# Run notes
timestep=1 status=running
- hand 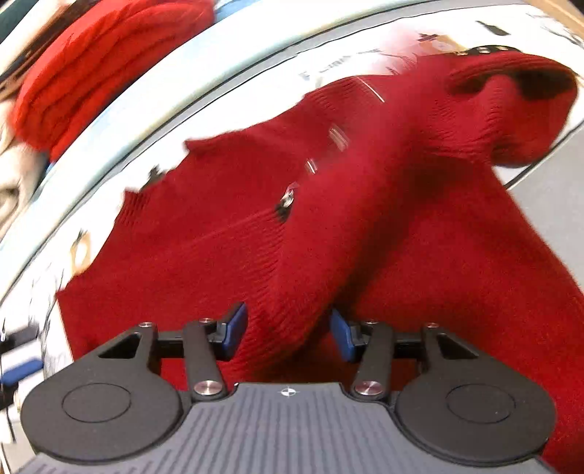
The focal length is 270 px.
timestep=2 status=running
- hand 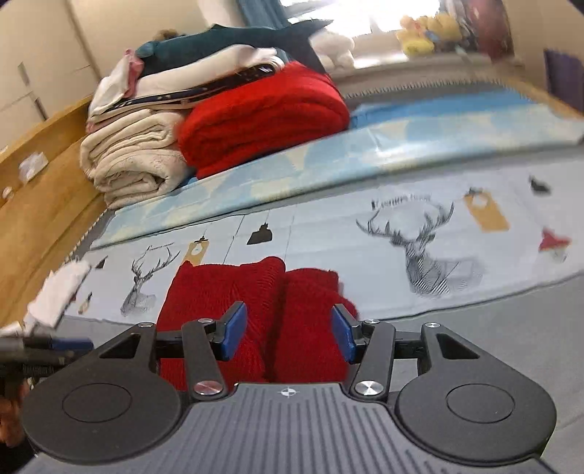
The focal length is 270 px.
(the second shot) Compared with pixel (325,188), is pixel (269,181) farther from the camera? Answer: Yes
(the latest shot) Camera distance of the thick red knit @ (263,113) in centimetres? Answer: Around 74.3 centimetres
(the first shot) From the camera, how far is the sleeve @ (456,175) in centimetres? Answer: Around 17.8 centimetres
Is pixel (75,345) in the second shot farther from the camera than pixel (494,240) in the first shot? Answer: Yes
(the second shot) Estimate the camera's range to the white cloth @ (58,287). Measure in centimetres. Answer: Around 68.9 centimetres
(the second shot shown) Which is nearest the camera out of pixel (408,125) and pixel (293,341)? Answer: Pixel (293,341)
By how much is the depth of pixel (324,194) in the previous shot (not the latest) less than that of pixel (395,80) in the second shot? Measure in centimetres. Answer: 83.6 centimetres
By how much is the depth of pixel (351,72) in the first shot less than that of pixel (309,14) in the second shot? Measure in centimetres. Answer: 120.0 centimetres
